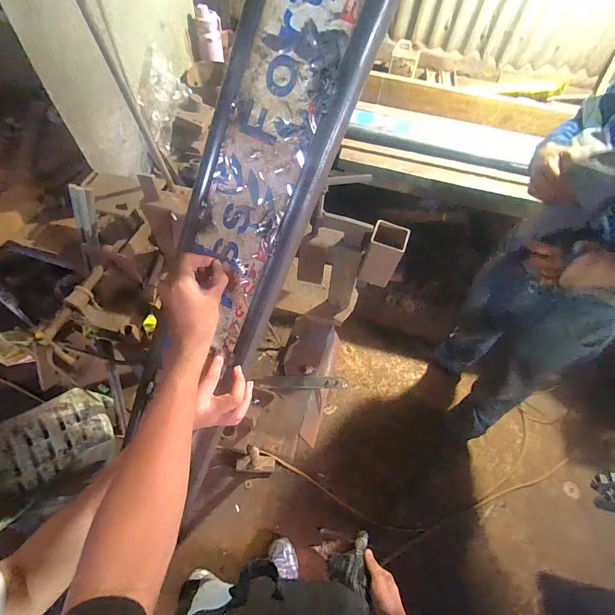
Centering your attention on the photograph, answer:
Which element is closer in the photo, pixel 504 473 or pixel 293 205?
pixel 293 205

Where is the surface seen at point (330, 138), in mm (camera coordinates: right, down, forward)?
(25, -188, 365)

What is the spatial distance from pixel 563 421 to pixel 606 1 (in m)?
1.654

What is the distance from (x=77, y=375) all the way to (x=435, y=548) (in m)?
1.346

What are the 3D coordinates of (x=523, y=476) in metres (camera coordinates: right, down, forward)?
(0.897, 0.702, 1.359)

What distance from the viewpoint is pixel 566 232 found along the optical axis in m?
0.609

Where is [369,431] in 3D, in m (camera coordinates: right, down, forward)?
(0.258, 0.519, 1.369)

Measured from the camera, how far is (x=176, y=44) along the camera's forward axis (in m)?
0.979

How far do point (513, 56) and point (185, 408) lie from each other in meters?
1.821

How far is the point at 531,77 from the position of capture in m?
1.386

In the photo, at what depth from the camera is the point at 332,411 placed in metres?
1.441

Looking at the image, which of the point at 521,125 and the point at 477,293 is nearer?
the point at 477,293

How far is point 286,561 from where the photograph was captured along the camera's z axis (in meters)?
1.106

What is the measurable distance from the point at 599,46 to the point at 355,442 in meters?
1.828

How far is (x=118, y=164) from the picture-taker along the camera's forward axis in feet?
2.783

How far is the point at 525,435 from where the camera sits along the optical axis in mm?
1457

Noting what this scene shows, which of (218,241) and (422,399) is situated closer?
(218,241)

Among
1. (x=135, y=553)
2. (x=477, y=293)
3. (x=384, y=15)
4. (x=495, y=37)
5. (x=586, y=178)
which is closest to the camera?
(x=135, y=553)

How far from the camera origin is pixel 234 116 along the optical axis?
0.371m

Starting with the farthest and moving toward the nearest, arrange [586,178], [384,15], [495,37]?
1. [495,37]
2. [586,178]
3. [384,15]

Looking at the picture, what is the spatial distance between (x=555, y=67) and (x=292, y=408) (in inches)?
67.72

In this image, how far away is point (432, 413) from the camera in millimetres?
1565

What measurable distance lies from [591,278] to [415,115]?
2.628 feet
